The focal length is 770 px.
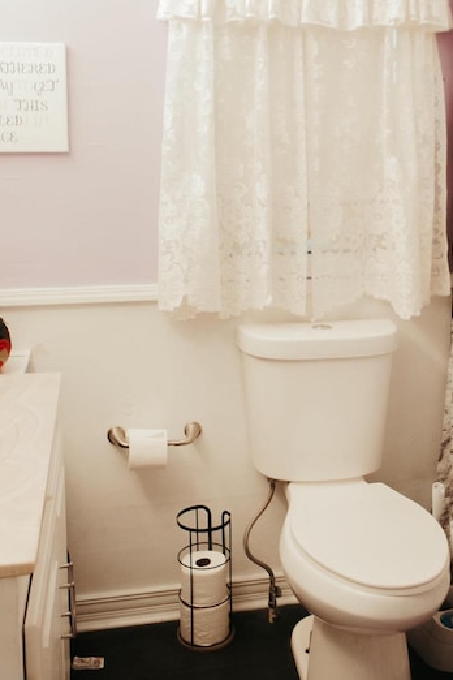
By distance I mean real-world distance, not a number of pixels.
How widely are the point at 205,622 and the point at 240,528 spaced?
265mm

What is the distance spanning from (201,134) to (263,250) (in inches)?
13.6

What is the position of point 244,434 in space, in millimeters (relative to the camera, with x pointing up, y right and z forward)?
(-261, 54, 2256)

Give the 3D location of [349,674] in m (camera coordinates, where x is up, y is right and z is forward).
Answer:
(-0.73, 0.28, 1.81)

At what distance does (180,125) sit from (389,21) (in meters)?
0.63

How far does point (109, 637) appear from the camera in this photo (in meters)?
2.26

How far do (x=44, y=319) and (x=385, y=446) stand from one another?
3.42 feet

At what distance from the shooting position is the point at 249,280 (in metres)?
2.08

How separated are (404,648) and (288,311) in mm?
872

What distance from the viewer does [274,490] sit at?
227cm

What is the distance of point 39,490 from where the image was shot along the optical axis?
46.4 inches

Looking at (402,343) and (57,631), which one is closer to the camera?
(57,631)

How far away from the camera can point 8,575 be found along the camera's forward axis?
38.5 inches

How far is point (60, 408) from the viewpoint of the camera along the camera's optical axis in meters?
2.14

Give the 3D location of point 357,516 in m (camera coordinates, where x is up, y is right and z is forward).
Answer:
(-0.41, 0.31, 1.88)

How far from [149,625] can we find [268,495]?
0.48 m

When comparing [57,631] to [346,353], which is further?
[346,353]

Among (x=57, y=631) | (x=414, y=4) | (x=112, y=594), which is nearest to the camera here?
(x=57, y=631)

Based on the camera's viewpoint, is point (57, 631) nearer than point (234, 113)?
Yes

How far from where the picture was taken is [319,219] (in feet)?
6.84

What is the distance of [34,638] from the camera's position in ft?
3.49

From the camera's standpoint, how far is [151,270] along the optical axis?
2.11 m

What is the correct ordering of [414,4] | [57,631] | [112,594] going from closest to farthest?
1. [57,631]
2. [414,4]
3. [112,594]
